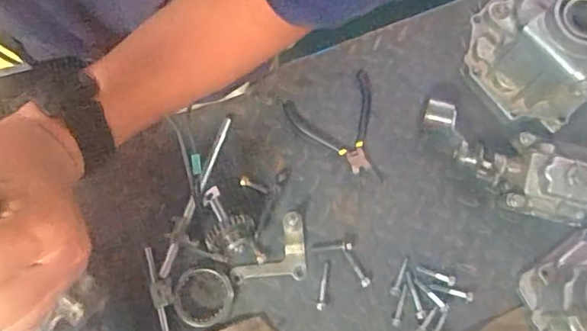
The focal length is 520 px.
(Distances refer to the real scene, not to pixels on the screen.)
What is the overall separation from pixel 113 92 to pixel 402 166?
17.41 inches

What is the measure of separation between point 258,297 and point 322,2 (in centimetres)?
41.1

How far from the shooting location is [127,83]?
0.33 metres

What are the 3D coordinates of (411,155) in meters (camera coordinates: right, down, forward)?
(0.154, -0.012, 0.683)

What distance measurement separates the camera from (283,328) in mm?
636

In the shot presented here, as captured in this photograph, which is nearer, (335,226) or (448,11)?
(335,226)

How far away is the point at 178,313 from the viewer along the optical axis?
0.63 metres

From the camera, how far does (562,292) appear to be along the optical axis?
581 millimetres

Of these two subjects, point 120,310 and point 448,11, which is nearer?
point 120,310

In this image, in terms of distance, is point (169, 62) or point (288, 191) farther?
point (288, 191)

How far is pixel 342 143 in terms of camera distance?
685 mm

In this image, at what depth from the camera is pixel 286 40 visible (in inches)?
14.31

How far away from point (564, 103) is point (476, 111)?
0.10 m

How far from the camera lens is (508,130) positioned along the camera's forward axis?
2.174ft

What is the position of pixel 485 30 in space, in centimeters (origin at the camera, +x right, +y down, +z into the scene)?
(25.4, -17.7, 68.7)

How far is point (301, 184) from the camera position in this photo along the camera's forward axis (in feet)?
2.22

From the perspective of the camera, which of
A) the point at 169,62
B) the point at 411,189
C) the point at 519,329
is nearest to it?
the point at 169,62

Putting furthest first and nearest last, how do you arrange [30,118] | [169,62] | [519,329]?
[519,329] > [169,62] > [30,118]

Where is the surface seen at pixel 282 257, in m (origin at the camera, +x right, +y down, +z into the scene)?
(-0.014, 0.115, 0.652)

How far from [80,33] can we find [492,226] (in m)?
0.52

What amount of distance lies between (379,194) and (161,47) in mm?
405

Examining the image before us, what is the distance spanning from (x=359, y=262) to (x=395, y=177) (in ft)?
0.40

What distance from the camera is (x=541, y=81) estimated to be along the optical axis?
59.3cm
